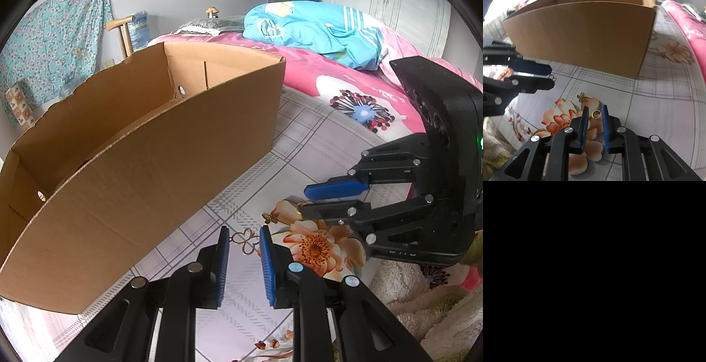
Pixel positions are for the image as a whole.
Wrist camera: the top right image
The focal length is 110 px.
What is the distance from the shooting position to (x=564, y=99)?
156 mm

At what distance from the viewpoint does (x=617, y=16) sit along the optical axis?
0.085 meters

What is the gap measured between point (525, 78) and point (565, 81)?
0.266ft

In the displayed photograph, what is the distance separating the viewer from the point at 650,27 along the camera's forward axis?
0.082 m

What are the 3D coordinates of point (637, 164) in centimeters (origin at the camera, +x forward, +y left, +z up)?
(4.8, -2.4, -4.3)

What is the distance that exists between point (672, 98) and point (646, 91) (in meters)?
0.043

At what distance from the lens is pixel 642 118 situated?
0.127 m

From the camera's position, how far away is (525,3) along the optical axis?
1008 millimetres

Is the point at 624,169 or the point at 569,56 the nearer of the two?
the point at 624,169

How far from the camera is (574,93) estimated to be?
6.26 inches

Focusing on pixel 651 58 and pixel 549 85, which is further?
pixel 651 58

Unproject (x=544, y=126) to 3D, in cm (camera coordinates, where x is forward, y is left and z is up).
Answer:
(13.5, 7.0, -5.2)

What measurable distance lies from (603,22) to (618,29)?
1.8cm

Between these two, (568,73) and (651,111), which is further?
(568,73)

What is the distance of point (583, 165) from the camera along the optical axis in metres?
0.106

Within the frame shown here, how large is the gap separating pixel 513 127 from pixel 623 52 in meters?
0.204

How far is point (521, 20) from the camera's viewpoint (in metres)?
0.122

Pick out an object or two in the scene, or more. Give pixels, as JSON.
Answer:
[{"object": "gold ring", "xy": [596, 114]}]
